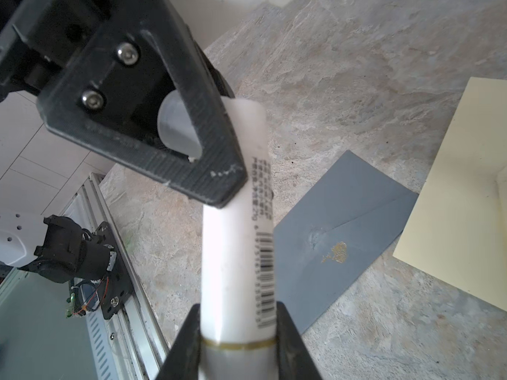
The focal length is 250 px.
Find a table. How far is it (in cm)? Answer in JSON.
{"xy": [368, 53], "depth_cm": 38.8}
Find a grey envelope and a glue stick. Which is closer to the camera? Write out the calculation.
Grey envelope: pixel (341, 241), depth ≈ 29.6 cm
Glue stick: pixel (237, 244), depth ≈ 7.8 cm
Comparison: 7.8 < 29.6
Closer to the camera: glue stick
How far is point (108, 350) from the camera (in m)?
0.414
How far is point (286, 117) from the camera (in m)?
0.423
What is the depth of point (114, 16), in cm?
9.4
